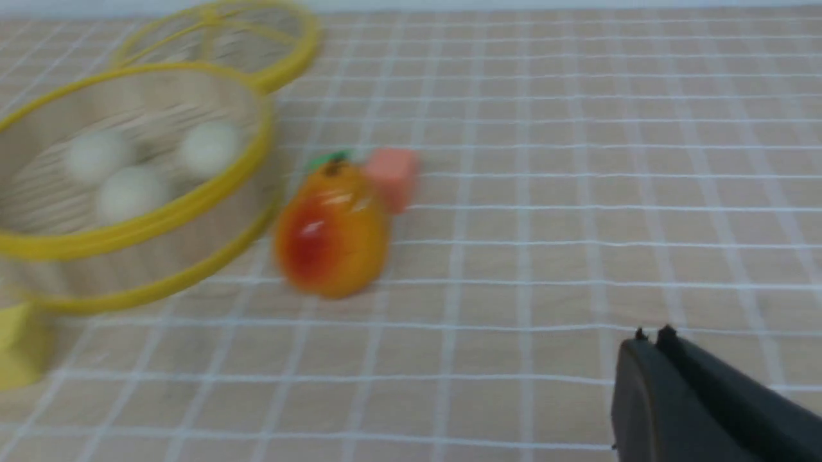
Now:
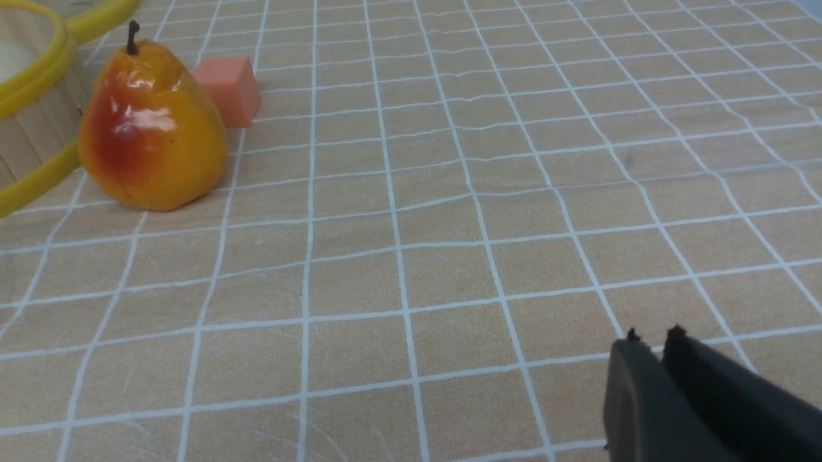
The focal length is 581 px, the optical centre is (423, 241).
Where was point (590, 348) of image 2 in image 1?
out of view
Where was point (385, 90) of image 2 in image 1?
[530, 185]
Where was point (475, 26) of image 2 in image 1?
[630, 117]
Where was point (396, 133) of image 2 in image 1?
[534, 239]
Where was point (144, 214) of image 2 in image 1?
[312, 300]
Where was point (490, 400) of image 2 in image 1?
out of view
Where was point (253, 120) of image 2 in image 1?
[409, 207]
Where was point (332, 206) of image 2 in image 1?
[470, 317]
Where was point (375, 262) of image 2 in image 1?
[504, 387]
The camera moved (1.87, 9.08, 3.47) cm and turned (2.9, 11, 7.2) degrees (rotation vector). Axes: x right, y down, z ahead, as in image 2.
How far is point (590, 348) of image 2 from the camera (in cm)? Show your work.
Same point in image 1: out of view, so can't triangulate
Estimated depth ~ 26.5 cm
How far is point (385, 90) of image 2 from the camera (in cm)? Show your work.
Same point in image 1: (530, 185)
Lens distortion: small
Corrected for the turn = (530, 185) rotated by (-2.9, -11, -7.2) degrees = (411, 209)
Parallax in y = 209 - 90 = 119 px
Pixels from centre = 209 - 241 = -32 px
Depth = (focal length * move down - pixels from centre * move ahead) / parallax = (581 * 9.08 - (-32) * 3.47) / 119 = (5275.48 - (-111.04)) / 119 = 5386.52 / 119 = 45.3 cm
